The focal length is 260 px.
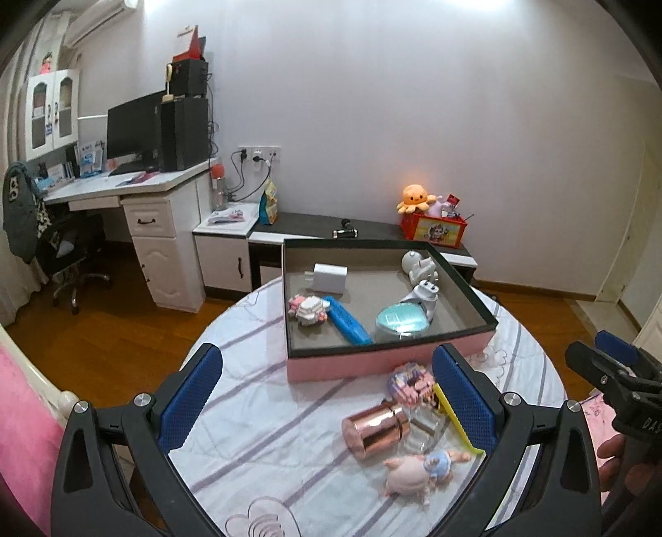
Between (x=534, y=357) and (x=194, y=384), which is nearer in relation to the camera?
(x=194, y=384)

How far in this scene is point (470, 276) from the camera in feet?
4.066

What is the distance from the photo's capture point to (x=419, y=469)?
6.43 inches

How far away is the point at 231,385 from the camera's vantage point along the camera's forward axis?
0.253 m

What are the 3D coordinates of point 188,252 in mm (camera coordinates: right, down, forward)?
(-684, -98, 1148)

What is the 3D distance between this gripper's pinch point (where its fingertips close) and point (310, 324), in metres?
0.217

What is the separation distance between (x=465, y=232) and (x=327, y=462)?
1.646 m

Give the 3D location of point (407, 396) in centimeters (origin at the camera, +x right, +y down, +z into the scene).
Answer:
(8.9, 13.5, 24.3)

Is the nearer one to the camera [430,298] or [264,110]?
[430,298]

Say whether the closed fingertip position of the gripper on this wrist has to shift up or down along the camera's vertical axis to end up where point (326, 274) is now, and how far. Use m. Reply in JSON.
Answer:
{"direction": "up", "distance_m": 0.031}

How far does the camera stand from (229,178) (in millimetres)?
1364

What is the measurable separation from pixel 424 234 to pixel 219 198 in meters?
1.150

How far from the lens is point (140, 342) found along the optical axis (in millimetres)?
1041

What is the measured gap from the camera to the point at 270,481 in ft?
0.555

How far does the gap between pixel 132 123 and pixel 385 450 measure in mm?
1803

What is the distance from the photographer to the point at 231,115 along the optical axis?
46.00 inches

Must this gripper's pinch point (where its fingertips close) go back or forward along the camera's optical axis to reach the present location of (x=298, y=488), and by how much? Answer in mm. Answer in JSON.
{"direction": "forward", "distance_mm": 37}

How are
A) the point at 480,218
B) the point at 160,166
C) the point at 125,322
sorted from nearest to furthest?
the point at 160,166
the point at 125,322
the point at 480,218

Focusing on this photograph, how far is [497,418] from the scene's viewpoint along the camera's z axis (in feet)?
0.184

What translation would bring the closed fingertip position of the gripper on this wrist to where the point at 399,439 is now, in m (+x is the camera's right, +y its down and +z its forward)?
(0.071, 0.126, 0.067)

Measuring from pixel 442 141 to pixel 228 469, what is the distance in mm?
1561

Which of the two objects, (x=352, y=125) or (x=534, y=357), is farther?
(x=352, y=125)

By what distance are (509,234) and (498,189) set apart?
0.369m

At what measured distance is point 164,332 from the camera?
3.701ft

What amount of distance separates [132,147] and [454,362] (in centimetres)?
176.9

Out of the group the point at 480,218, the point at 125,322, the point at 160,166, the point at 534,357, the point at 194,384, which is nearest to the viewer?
the point at 194,384

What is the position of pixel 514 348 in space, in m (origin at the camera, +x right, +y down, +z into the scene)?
(0.309, 0.125, 0.319)
